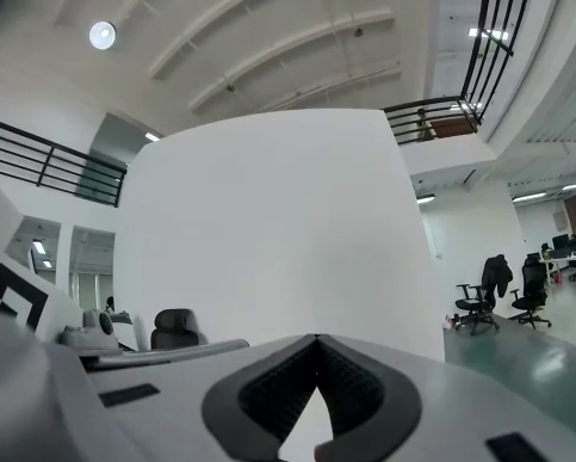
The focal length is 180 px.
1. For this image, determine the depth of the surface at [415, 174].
It's roughly 1.95 meters from the lens.
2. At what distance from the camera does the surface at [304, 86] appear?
Roughly 4.31 meters.
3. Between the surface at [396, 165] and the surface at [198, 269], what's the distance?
It's about 1.32 meters.
